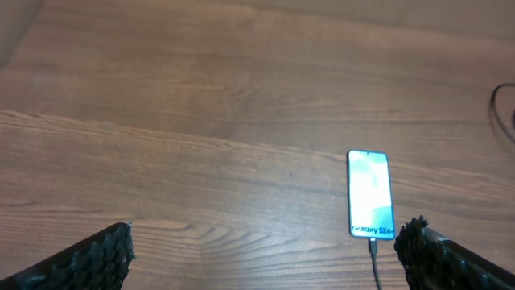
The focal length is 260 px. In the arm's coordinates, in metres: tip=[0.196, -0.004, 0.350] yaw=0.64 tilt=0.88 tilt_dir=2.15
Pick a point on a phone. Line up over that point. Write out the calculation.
Phone: pixel (371, 200)
Where the gripper would land: (240, 256)
Error right in the picture ≈ 0.230 m
Error up in the picture ≈ 0.094 m
Picture right, in the arm's axes = (cos(yaw), sin(yaw)) = (cos(0.64), sin(0.64)) = (0.802, 0.597)
Picture up, in the arm's axes = (-sin(yaw), cos(yaw)) = (-0.597, 0.802)
Move = error right × picture right + error up × picture up = 0.230 × (0.802, 0.597) + 0.094 × (-0.597, 0.802) = (0.128, 0.213) m
New position = tip + move = (0.196, -0.004) + (0.128, 0.213) = (0.324, 0.209) m
Length of the move = √(0.128² + 0.213²) = 0.249 m
Lined up before moving (within 0.02 m)? 0.249 ≥ 0.02, so no
